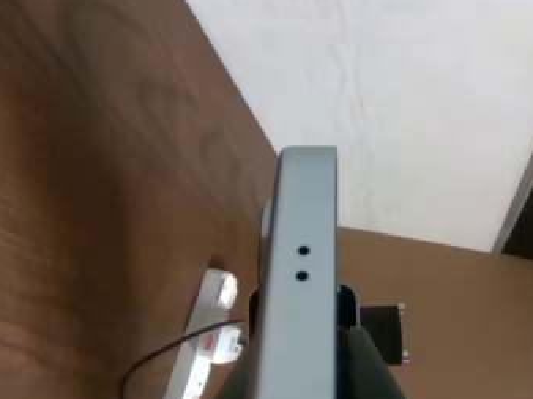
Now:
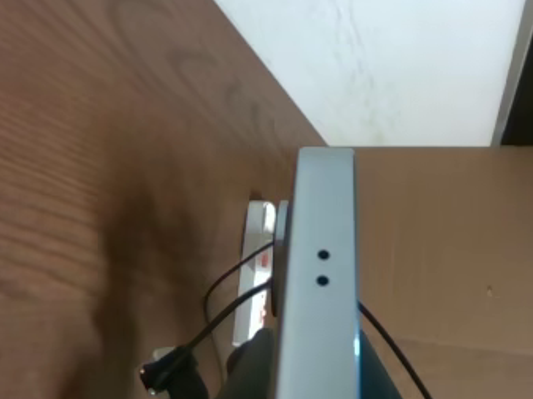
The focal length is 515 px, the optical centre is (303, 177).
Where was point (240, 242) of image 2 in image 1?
[186, 314]
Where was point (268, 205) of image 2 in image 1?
[229, 277]
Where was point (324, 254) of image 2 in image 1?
on the gripper
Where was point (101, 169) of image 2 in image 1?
[3, 199]
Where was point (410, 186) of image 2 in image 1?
[397, 281]
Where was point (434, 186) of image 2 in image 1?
[423, 286]
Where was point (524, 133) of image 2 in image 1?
[527, 244]
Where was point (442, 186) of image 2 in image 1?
[432, 288]
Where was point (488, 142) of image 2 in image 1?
[488, 247]
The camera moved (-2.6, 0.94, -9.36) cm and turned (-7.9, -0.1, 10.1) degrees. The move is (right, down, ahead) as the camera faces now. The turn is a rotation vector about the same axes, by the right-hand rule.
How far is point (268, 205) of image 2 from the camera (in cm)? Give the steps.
Same point in image 1: (229, 277)
Lens distortion: small
Without the rotation = (229, 277) rotated by (7.9, 0.1, -10.1) degrees = (243, 216)
Parallax in x = 243 - 268 = -25 px
Pixels from centre = 243 - 303 = -60 px
Depth = (focal length * move right - pixels from centre * move ahead) / parallax = (515 * (-2.6) - (-60) * (-9.36)) / (-25) = (-1339 - 561.6) / (-25) = -1900.6 / (-25) = 76.0 cm
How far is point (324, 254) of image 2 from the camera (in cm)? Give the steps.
Same point in image 1: it moves with the camera, so can't triangulate
Depth ~ 9.0 cm
